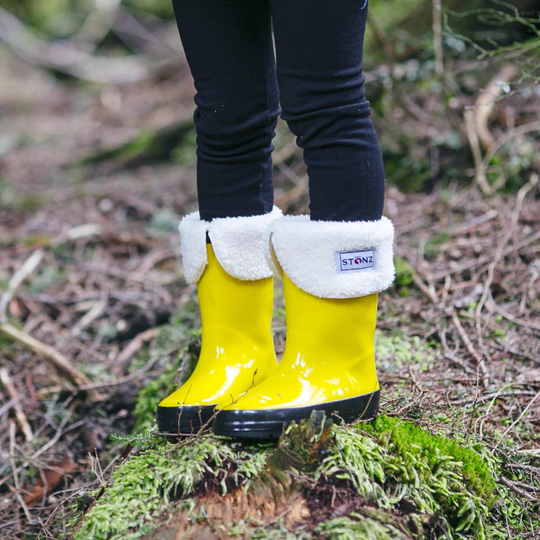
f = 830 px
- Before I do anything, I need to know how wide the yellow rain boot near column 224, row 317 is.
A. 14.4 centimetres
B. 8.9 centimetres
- B
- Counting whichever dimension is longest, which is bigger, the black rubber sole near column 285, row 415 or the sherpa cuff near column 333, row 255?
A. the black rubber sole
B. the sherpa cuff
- A
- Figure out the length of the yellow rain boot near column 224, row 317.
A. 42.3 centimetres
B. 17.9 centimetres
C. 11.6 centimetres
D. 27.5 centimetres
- D
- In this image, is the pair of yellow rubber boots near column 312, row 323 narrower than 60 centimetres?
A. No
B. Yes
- B
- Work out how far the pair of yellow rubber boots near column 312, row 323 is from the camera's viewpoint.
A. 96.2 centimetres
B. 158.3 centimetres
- A
